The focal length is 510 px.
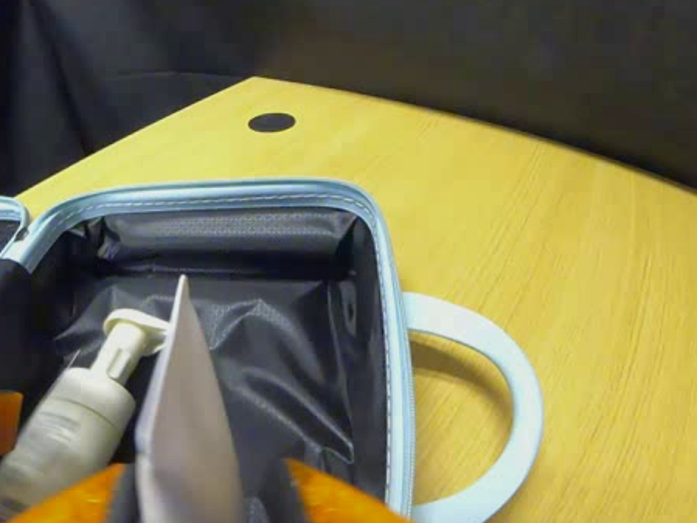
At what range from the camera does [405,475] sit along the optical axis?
0.18 metres

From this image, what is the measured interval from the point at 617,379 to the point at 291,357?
9.32 inches

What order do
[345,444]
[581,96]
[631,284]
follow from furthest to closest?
[581,96]
[631,284]
[345,444]

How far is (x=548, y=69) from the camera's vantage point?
1.621 feet

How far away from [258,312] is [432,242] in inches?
7.17

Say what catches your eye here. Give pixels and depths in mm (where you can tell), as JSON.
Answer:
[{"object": "pump bottle", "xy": [67, 429], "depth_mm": 196}, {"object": "suitcase", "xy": [370, 225], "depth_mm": 309}, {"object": "wooden table", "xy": [685, 334]}]

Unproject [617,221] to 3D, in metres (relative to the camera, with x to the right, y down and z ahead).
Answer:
(0.280, -0.043, 0.458)

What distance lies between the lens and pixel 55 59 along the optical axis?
2.452ft

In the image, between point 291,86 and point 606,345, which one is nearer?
point 606,345

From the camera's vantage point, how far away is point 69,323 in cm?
27.8

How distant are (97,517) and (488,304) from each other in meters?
0.32

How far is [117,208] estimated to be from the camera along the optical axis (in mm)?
305

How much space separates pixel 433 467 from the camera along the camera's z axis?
27.0 centimetres

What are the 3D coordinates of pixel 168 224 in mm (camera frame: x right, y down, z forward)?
(-121, -29, 321)

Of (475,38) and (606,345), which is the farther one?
(475,38)

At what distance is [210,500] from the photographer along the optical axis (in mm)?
111

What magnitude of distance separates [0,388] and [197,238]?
17.1cm

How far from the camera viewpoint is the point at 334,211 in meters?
0.33
